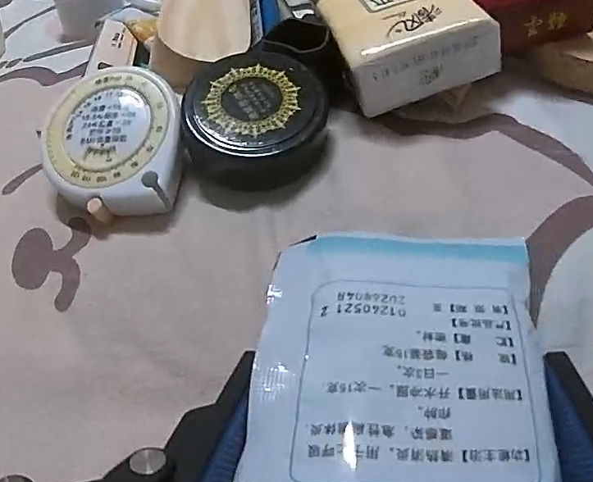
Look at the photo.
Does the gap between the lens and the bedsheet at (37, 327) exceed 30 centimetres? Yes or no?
no
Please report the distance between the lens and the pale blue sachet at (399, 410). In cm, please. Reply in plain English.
9.2 centimetres or so.
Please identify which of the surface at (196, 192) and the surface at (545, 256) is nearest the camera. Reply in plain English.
That would be the surface at (545, 256).
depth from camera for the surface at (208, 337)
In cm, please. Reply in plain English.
Its depth is about 12.6 centimetres.
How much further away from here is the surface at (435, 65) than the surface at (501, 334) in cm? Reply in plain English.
It's 5.6 centimetres farther away.
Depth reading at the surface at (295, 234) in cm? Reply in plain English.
14.6 centimetres.
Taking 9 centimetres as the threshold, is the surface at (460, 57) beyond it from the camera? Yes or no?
yes
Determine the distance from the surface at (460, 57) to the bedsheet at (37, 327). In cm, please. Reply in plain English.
Looks like 16.0 centimetres.
